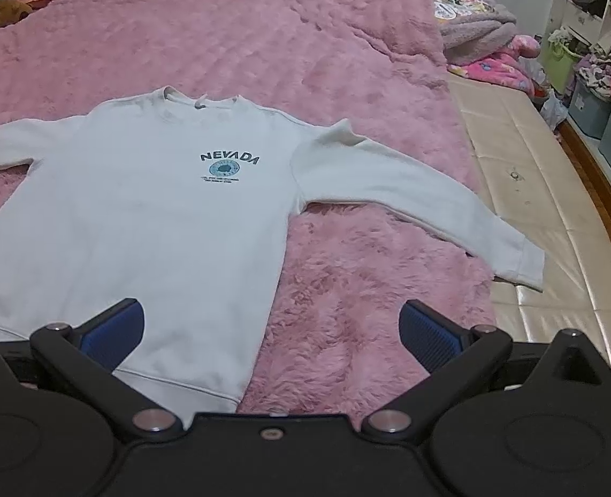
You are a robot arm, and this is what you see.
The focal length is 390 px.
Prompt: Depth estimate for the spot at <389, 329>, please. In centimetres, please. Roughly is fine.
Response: About 43 centimetres

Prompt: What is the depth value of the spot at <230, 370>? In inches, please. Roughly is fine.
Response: About 15 inches

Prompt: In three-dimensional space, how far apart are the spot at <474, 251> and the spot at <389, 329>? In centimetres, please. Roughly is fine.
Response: About 22 centimetres

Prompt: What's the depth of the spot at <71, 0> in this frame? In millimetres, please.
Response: About 1362 millimetres

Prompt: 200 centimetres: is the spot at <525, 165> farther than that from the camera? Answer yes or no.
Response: No

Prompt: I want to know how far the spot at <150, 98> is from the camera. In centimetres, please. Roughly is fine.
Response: About 72 centimetres

